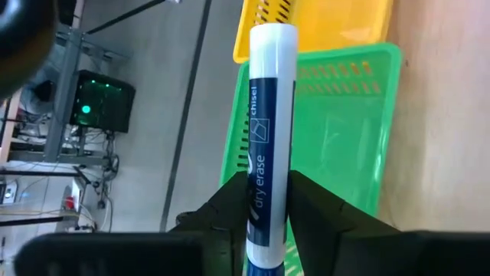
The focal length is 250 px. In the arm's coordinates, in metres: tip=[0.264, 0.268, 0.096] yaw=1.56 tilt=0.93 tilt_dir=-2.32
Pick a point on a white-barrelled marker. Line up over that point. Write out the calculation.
White-barrelled marker: at (267, 138)
Where the gripper would land: (357, 188)
Error right in the picture ≈ 0.017 m, ignoring height (the point only appears left of the landing spot because of the viewpoint)
Error up in the picture ≈ 0.014 m
Picture right, in the arm's axes = (cos(yaw), sin(yaw)) = (cos(1.56), sin(1.56)) = (0.011, 1.000)
Picture up, in the arm's axes = (-sin(yaw), cos(yaw)) = (-1.000, 0.011)
Move = error right * picture right + error up * picture up = 0.017 * (0.011, 1.000) + 0.014 * (-1.000, 0.011) = (-0.014, 0.017) m
Target = tip + move = (0.264, 0.268) + (-0.014, 0.017) = (0.250, 0.285) m
Distance to move = sqrt((-0.014)^2 + 0.017^2) = 0.022 m
Lined up already (within 0.02 m)? 0.022 >= 0.02, so no
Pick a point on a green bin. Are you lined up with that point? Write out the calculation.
Green bin: at (336, 131)
Where the gripper would land: (357, 188)
Error right in the picture ≈ -0.011 m
Error up in the picture ≈ 0.045 m
Picture right, in the arm's axes = (cos(yaw), sin(yaw)) = (cos(1.56), sin(1.56)) = (0.011, 1.000)
Picture up, in the arm's axes = (-sin(yaw), cos(yaw)) = (-1.000, 0.011)
Move = error right * picture right + error up * picture up = -0.011 * (0.011, 1.000) + 0.045 * (-1.000, 0.011) = (-0.045, -0.011) m
Target = tip + move = (0.264, 0.268) + (-0.045, -0.011) = (0.219, 0.257) m
Distance to move = sqrt((-0.045)^2 + (-0.011)^2) = 0.046 m
Lined up (within 0.02 m)? 0.046 >= 0.02, so no
